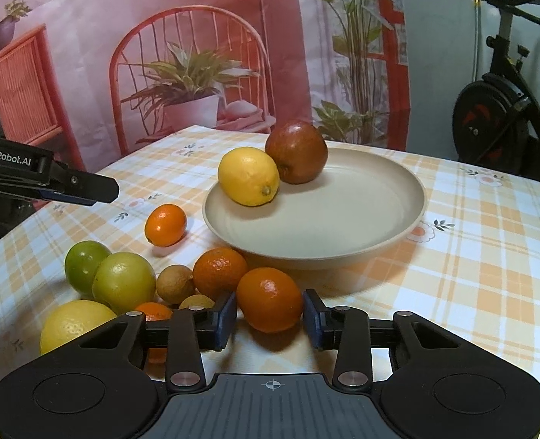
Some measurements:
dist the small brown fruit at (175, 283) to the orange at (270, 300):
7.9 centimeters
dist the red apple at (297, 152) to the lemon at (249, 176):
5.7 centimeters
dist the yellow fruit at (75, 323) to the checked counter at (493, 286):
25.6 centimeters
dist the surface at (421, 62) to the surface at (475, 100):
33.4 centimeters
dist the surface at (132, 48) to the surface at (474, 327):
76.4 centimeters
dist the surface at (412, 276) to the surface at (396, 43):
87.9 centimeters
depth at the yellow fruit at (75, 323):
11.1 centimeters
